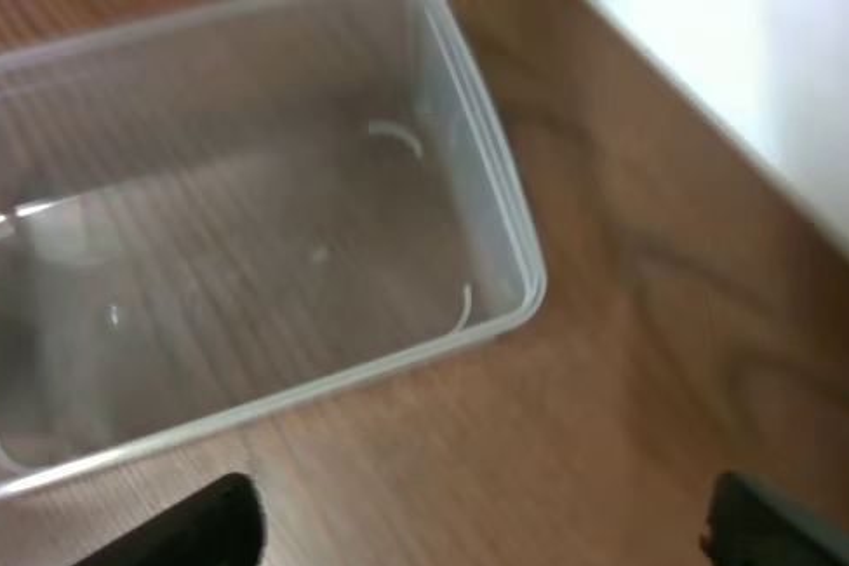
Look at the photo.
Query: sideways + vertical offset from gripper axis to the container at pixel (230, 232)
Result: Left by 147 millimetres, down by 25 millimetres.
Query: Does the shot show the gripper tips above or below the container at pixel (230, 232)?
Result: Below.
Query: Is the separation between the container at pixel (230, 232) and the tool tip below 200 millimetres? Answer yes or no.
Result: No.
